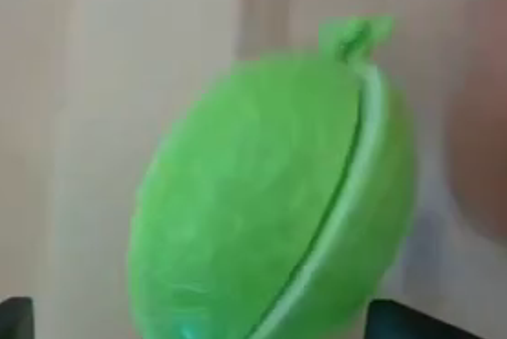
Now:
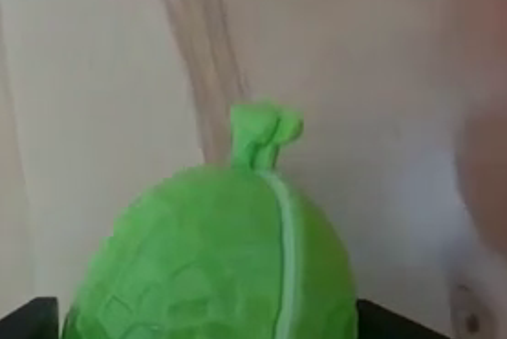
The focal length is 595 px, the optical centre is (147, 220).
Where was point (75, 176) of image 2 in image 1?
[117, 42]
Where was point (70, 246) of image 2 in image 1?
[96, 102]
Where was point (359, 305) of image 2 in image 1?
on the gripper
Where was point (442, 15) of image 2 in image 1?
out of view
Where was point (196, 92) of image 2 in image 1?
out of view
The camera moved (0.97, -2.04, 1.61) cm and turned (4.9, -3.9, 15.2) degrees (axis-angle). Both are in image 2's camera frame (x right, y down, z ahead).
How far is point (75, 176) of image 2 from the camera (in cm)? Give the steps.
Match in image 1: (117, 42)
Lens distortion: small
Without the rotation = (117, 42) rotated by (-4.9, 3.9, -15.2) degrees = (119, 105)
Parallax in y = 105 - 176 = -71 px
Pixels from centre = 105 - 220 = -115 px
Depth = (focal length · move down - pixels from centre · move ahead) / parallax = (595 · (-2.04) - (-115) · 1.61) / (-71) = (-1213.8 - (-185.15)) / (-71) = -1028.65 / (-71) = 14.5 cm
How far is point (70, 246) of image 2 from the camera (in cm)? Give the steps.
Match in image 1: (96, 102)
Lens distortion: small
Without the rotation = (96, 102) rotated by (-4.9, 3.9, -15.2) degrees = (115, 166)
Parallax in y = 166 - 246 = -80 px
Pixels from centre = 166 - 220 = -54 px
Depth = (focal length · move down - pixels from centre · move ahead) / parallax = (595 · (-2.04) - (-54) · 1.61) / (-80) = (-1213.8 - (-86.94)) / (-80) = -1126.86 / (-80) = 14.1 cm
